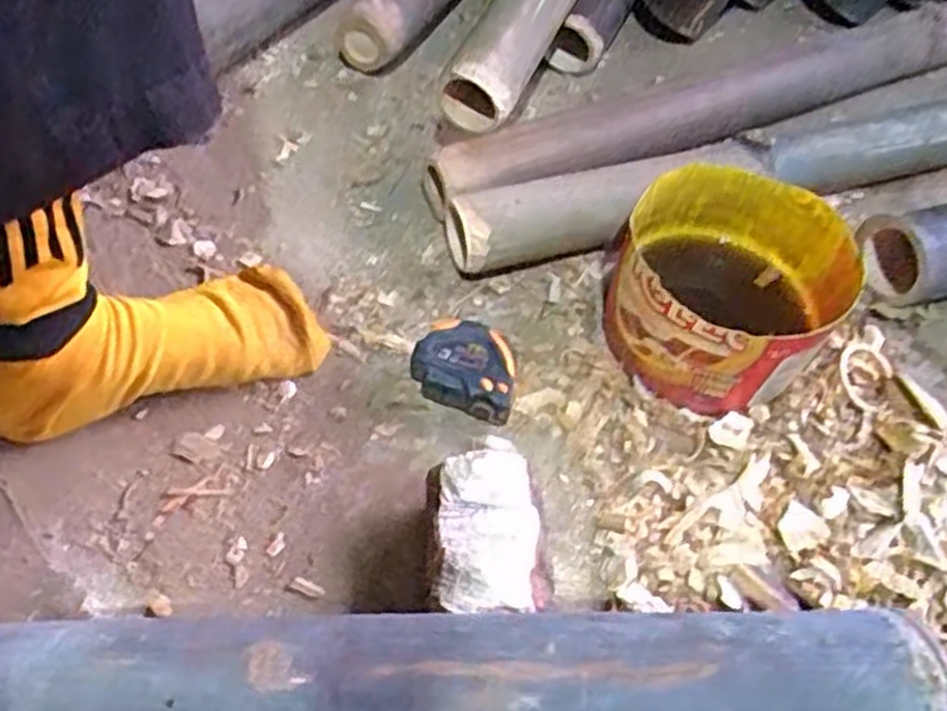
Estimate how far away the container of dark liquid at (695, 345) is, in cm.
56.4
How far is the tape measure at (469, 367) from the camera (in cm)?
55.8
